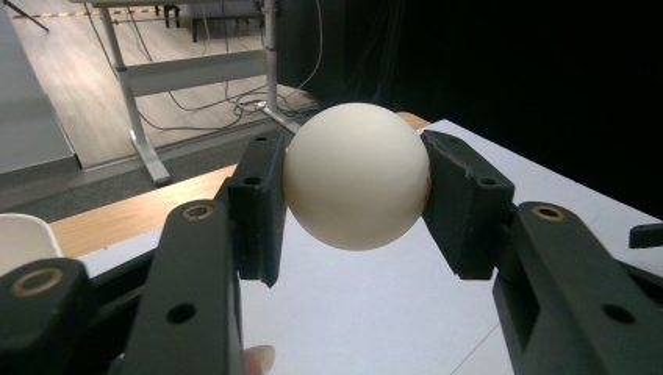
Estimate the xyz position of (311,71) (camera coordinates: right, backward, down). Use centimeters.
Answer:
(-12.4, -216.3, -74.5)

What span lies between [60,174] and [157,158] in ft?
1.42

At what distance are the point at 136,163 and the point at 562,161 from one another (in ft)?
6.18

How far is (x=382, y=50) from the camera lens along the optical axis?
1760mm

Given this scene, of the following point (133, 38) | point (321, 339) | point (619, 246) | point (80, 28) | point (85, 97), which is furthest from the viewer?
point (80, 28)

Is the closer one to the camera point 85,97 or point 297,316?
point 297,316

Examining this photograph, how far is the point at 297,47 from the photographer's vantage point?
7.021 ft

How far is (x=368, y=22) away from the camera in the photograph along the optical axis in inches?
70.35

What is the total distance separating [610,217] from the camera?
18.42 inches

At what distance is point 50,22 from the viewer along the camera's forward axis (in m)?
3.84

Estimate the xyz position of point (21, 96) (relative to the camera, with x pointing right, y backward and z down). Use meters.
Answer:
(-1.280, -1.390, -0.378)

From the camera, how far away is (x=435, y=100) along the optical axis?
5.318 feet

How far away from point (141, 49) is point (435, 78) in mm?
2933

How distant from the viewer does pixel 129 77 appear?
1.58 m

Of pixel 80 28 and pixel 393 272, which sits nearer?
pixel 393 272

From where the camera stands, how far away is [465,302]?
1.101 ft

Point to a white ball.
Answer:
(355, 177)

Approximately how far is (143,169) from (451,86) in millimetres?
1533
